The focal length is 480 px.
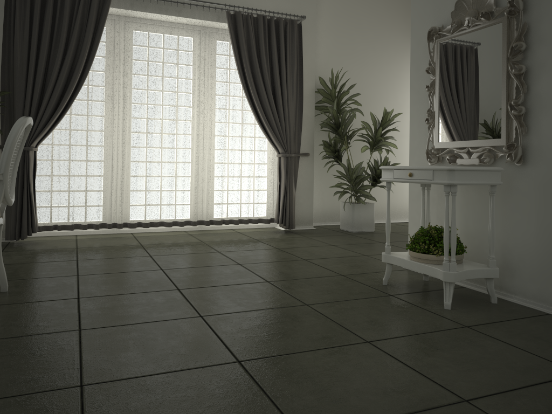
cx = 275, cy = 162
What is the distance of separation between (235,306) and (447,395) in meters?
1.30

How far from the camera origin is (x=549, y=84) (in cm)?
268

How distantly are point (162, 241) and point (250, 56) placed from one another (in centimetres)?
234

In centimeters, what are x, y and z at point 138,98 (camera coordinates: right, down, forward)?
(-150, -70, 522)

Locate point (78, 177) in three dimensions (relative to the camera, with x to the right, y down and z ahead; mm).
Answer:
(-2090, 160, 5047)

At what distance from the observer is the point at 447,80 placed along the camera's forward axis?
3.33m

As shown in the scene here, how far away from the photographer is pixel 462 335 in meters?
2.25

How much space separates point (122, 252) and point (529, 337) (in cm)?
327

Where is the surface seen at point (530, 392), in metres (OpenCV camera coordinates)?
(0.90, 0.82, 1.68)

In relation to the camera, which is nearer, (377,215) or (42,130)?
(42,130)

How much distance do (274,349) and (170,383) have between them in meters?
0.50

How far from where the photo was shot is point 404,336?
7.33ft

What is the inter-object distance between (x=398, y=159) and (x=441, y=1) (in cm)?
377

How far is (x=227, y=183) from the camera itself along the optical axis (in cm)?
565

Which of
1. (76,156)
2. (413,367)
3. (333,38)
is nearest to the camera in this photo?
(413,367)

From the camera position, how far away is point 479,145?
120 inches

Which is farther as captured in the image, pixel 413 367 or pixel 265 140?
pixel 265 140

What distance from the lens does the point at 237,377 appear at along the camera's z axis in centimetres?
177

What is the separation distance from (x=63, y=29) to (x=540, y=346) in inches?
187

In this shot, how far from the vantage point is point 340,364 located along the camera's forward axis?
1903 millimetres

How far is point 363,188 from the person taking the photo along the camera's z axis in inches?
227

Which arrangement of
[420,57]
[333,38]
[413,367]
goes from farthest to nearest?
[333,38], [420,57], [413,367]

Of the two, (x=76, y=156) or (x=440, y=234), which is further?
(x=76, y=156)
